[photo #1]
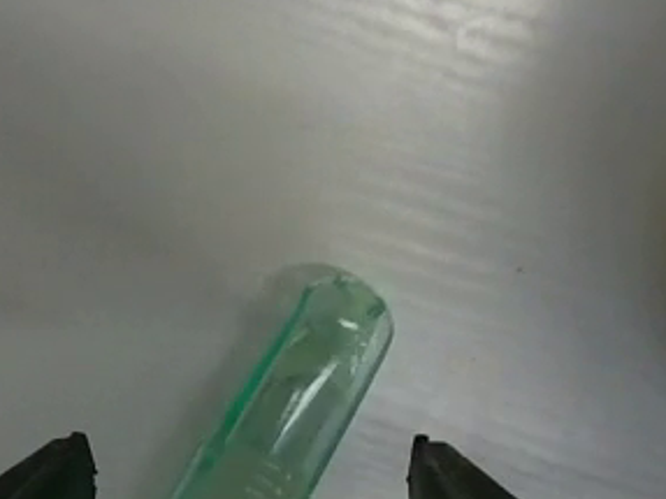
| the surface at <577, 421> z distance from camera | 190 millimetres |
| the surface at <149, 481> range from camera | 182 millimetres |
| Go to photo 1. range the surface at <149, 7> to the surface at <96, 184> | 32 millimetres |
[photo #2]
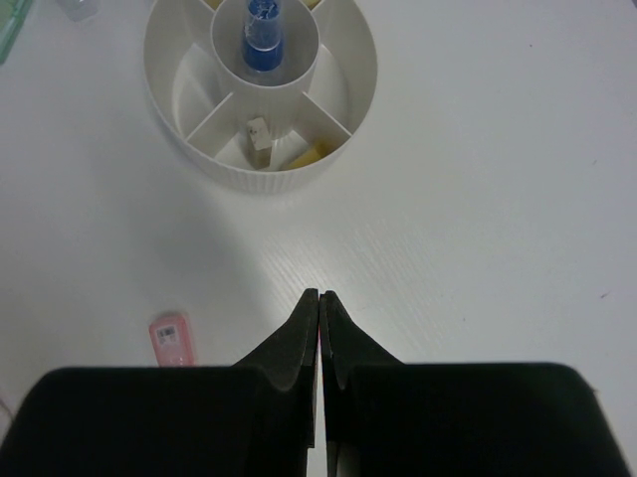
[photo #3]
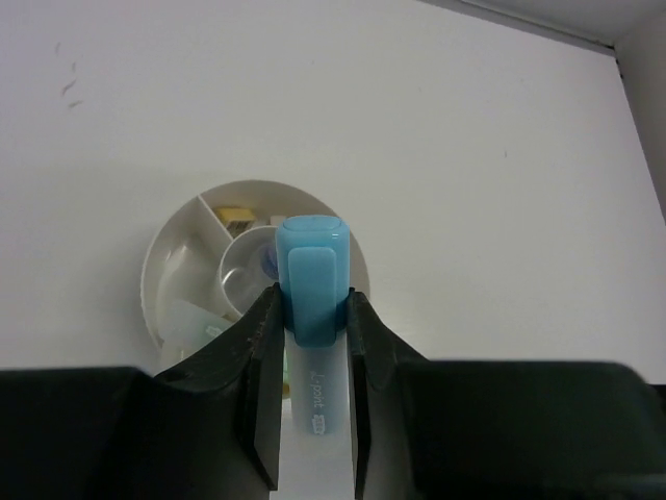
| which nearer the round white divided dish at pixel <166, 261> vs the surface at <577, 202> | the round white divided dish at pixel <166, 261> |
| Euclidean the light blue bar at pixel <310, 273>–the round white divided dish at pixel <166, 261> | 199 millimetres |
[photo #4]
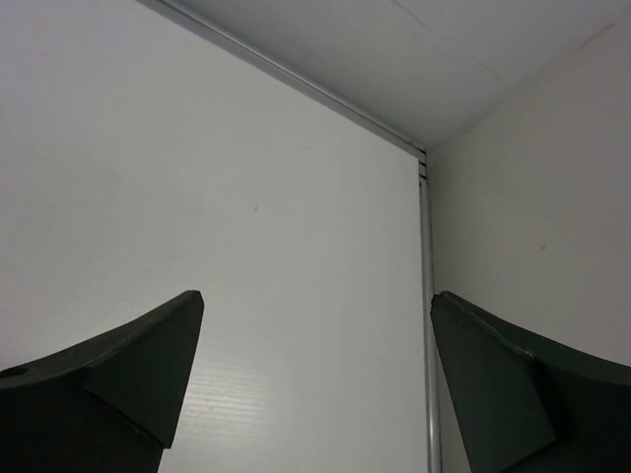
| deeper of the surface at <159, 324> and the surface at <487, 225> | the surface at <487, 225> |
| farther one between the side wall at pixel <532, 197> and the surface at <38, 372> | the side wall at pixel <532, 197> |
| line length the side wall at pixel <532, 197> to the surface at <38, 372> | 604 millimetres |
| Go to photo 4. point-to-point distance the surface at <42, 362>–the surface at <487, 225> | 616 millimetres |
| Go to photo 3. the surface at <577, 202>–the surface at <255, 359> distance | 564 millimetres |
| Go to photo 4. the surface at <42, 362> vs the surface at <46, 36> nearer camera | the surface at <42, 362> |
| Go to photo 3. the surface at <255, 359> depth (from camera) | 85 millimetres |
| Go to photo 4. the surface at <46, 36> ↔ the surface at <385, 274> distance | 466 millimetres |
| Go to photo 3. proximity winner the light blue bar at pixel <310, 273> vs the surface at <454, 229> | the light blue bar at pixel <310, 273> |
